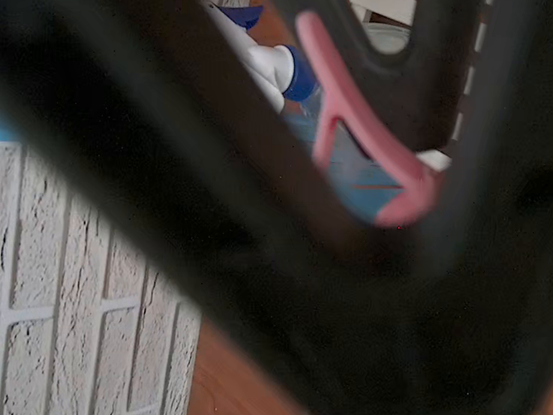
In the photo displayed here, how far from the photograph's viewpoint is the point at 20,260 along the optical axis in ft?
1.917

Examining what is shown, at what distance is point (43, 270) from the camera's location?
600 millimetres

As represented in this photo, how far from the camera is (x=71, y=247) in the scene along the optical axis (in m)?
0.610

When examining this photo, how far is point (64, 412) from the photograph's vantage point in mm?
664

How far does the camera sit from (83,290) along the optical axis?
63.2cm

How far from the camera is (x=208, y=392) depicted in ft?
2.273

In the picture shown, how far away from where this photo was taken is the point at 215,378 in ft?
2.232
